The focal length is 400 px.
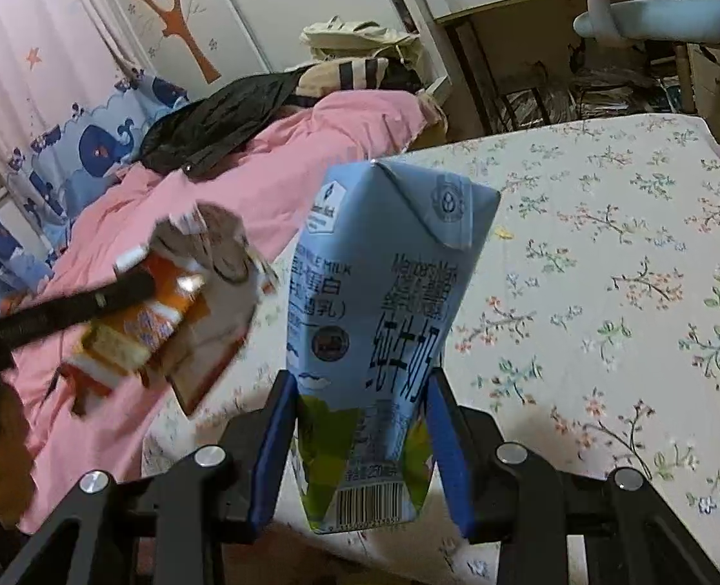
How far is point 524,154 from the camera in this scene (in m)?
0.425

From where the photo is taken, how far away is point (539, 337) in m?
0.231

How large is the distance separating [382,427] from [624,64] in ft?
5.694

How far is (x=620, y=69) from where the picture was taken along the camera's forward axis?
112.0cm

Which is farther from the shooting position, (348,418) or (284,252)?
(284,252)

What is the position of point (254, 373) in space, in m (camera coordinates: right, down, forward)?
(-0.089, 0.069, 0.325)

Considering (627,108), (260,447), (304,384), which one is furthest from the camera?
(627,108)

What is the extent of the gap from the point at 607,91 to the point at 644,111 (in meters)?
0.170

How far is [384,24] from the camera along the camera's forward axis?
3.588 feet

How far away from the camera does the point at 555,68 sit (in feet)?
4.460

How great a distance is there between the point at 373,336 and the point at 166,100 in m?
1.827

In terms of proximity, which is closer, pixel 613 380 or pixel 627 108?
pixel 613 380

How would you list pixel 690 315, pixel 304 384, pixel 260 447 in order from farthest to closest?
pixel 690 315, pixel 304 384, pixel 260 447

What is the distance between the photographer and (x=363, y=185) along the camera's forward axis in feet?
0.307

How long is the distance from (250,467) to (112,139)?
1724mm

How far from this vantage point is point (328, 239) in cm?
9.8

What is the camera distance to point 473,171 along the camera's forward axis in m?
0.446

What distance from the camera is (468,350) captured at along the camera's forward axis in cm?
25.0

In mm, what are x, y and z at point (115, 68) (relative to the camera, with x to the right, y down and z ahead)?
(-1036, -942, 1248)

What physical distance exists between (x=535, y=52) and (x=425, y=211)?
178.5 cm

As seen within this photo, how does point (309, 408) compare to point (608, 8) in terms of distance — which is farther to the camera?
point (608, 8)

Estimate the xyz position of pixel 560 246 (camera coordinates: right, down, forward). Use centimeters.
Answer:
(15.8, -3.6, 28.4)

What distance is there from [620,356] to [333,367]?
0.176 m
